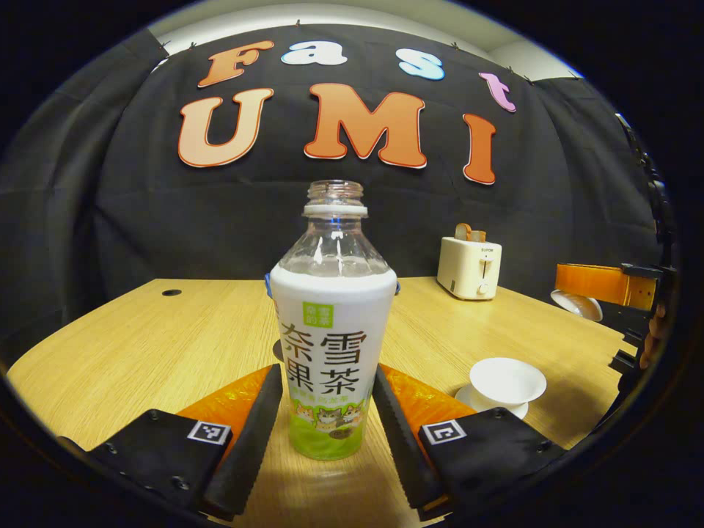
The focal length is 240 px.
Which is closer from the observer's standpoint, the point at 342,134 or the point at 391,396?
the point at 391,396

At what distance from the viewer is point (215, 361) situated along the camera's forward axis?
0.808ft

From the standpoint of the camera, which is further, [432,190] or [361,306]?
[432,190]

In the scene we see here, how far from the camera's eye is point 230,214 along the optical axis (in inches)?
22.41

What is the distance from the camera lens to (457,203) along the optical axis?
0.689 meters

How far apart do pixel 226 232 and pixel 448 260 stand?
0.644 metres

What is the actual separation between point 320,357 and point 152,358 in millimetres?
291

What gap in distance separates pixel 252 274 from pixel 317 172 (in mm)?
378

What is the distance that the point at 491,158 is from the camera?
2.128 feet

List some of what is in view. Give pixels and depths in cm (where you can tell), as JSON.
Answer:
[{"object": "uncapped water bottle", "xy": [333, 323]}, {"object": "open teacup", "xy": [507, 383]}, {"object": "white toaster", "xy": [470, 268], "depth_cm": 55.8}]

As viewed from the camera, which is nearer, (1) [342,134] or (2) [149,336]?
(2) [149,336]

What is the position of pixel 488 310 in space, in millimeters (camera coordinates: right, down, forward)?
(344, 127, 503)

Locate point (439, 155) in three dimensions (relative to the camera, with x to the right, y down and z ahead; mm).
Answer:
(295, -397, 650)

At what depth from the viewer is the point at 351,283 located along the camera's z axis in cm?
9.4

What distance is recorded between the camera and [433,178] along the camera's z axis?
2.195 feet

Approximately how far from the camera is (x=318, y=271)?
9.6 centimetres

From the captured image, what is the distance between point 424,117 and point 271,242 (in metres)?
0.666

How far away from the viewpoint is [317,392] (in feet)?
0.354
